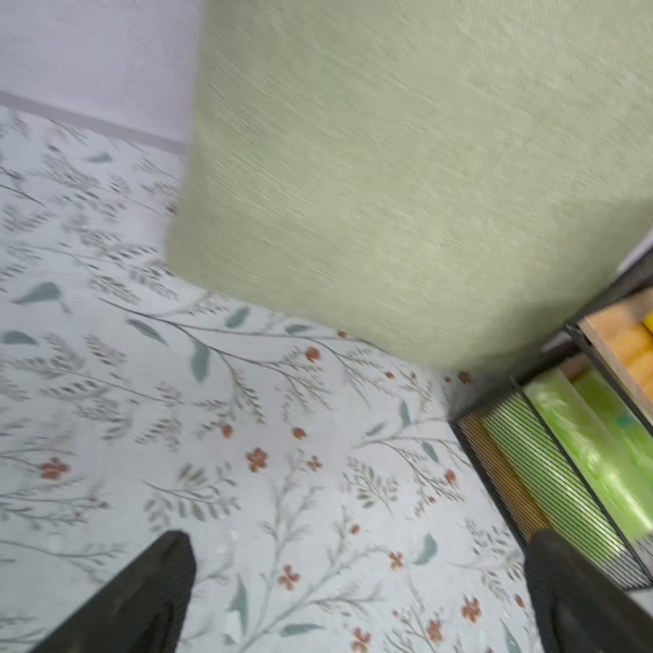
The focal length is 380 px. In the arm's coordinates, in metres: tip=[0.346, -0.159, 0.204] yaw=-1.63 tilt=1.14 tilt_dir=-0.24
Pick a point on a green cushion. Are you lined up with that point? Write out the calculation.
Green cushion: at (442, 156)
Spot straight below the gripper: (255, 600)
Error right in the picture: about 0.042 m
Error up in the picture: about 0.189 m
Picture right, in the arm's axes = (cos(yaw), sin(yaw)) = (cos(-1.63), sin(-1.63)) = (-0.059, -0.998)
Picture up, in the arm's axes = (-sin(yaw), cos(yaw)) = (0.998, -0.059)
Move = error right * picture right + error up * picture up = 0.042 * (-0.059, -0.998) + 0.189 * (0.998, -0.059) = (0.186, -0.053) m
New position = tip + move = (0.346, -0.159) + (0.186, -0.053) = (0.532, -0.212) m
Distance to move = sqrt(0.186^2 + (-0.053)^2) = 0.193 m
Lined up (within 0.02 m)? 0.193 >= 0.02, so no
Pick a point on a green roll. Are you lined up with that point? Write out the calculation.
Green roll: at (638, 511)
Spot straight below the gripper: (255, 600)
Error right in the picture: about 0.295 m
Error up in the picture: about 0.061 m
Picture right, in the arm's axes = (cos(yaw), sin(yaw)) = (cos(-1.63), sin(-1.63)) = (-0.059, -0.998)
Picture up, in the arm's axes = (-sin(yaw), cos(yaw)) = (0.998, -0.059)
Move = error right * picture right + error up * picture up = 0.295 * (-0.059, -0.998) + 0.061 * (0.998, -0.059) = (0.043, -0.298) m
New position = tip + move = (0.346, -0.159) + (0.043, -0.298) = (0.389, -0.457) m
Distance to move = sqrt(0.043^2 + (-0.298)^2) = 0.301 m
Lined up (within 0.02 m)? 0.301 >= 0.02, so no
